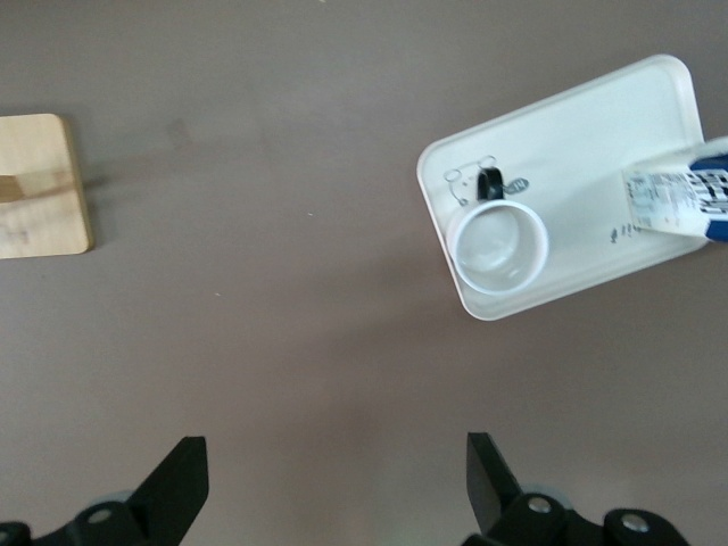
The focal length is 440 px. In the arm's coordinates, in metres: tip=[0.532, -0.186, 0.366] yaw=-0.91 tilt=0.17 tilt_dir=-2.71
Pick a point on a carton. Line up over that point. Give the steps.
Carton: at (677, 199)
Where the gripper would land: (370, 251)
Gap right in the picture ≈ 0.309 m
Gap up in the picture ≈ 0.062 m
Picture right, in the arm's axes = (cos(yaw), sin(yaw)) = (cos(-0.91), sin(-0.91)) = (0.614, -0.790)
Picture up, in the arm's axes = (-sin(yaw), cos(yaw)) = (0.790, 0.614)
Move = gap right × picture right + gap up × picture up = 0.309 × (0.614, -0.790) + 0.062 × (0.790, 0.614) = (0.239, -0.206) m
New position = tip + move = (0.532, -0.186) + (0.239, -0.206) = (0.771, -0.392) m
Length of the move = √(0.239² + (-0.206)²) = 0.316 m
Lined up already (within 0.02 m)? 0.316 ≥ 0.02, so no
